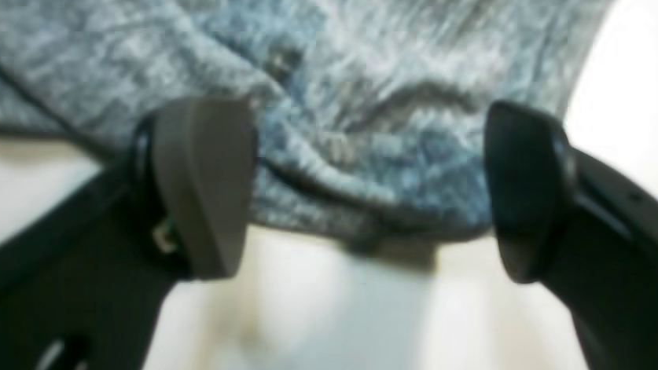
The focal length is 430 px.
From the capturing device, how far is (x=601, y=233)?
0.213 ft

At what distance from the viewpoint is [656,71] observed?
0.131 metres

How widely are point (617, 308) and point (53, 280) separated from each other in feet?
0.265

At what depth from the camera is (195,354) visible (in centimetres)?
11.9

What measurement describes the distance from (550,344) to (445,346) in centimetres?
3.4

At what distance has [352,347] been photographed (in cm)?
12.2

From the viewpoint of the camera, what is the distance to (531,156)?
77 millimetres

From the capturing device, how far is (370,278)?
4.81 inches

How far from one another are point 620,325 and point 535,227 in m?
0.021

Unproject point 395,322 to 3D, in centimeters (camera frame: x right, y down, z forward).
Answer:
(1.9, 3.9, 12.3)

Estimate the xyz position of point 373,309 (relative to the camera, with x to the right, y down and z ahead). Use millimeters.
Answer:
(13, 35, 122)

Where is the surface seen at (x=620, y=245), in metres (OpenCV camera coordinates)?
(0.044, 0.009, 0.061)

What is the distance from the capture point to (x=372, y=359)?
0.402ft

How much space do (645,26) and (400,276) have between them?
114 mm

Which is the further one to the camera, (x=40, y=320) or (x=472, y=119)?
(x=472, y=119)

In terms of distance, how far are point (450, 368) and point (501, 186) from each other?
64mm

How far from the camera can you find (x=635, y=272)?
0.194 ft

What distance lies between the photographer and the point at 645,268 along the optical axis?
57 millimetres
